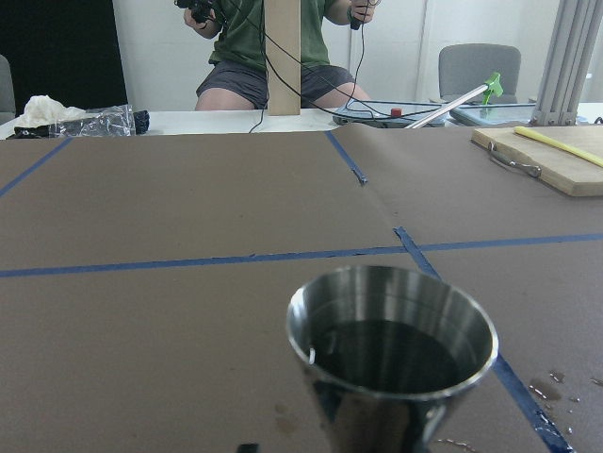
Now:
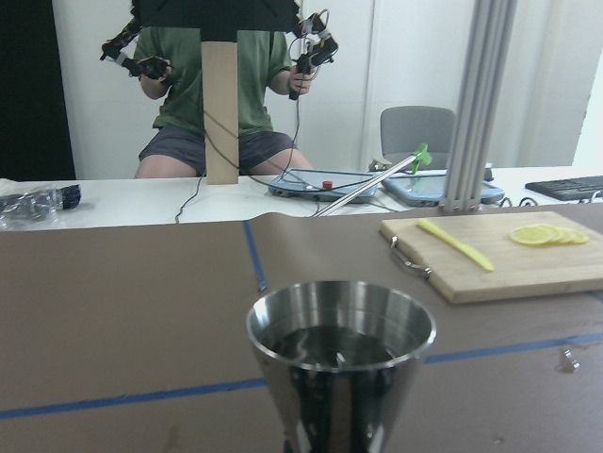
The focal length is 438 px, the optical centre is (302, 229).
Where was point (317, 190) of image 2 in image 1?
[385, 117]
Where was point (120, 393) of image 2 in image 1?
[246, 255]
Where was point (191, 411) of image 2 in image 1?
[322, 270]
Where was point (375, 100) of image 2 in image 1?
[432, 39]
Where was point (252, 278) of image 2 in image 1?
[350, 174]
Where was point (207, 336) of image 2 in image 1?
[319, 216]
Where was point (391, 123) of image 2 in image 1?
[450, 62]
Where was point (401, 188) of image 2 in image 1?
[474, 116]
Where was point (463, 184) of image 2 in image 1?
[560, 96]
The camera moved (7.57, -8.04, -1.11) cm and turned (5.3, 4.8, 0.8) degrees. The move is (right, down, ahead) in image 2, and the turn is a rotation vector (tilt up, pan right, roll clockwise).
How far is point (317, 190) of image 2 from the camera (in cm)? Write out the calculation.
Match in image 1: (385, 117)
Lens distortion: small
Without the rotation = (385, 117) rotated by (-5.3, -4.8, -0.8) degrees = (345, 160)
Shift in y = 160 − 190 = -30 px
Pixels from centre = 160 − 229 = -69 px
Depth = (focal length × move down − pixels from centre × move ahead) ÷ shift = (438 × (-8.04) − (-69) × (-1.11)) ÷ (-30) = (-3521.52 − 76.59) ÷ (-30) = -3598.11 ÷ (-30) = 119.9 cm
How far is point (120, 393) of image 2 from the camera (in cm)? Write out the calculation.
Match in image 1: (246, 255)
Lens distortion: small
Without the rotation = (246, 255) rotated by (-5.3, -4.8, -0.8) degrees = (208, 298)
Shift in y = 298 − 393 = -95 px
Pixels from centre = 298 − 229 = 69 px
Depth = (focal length × move down − pixels from centre × move ahead) ÷ shift = (438 × (-8.04) − 69 × (-1.11)) ÷ (-95) = (-3521.52 − (-76.59)) ÷ (-95) = -3444.93 ÷ (-95) = 36.3 cm
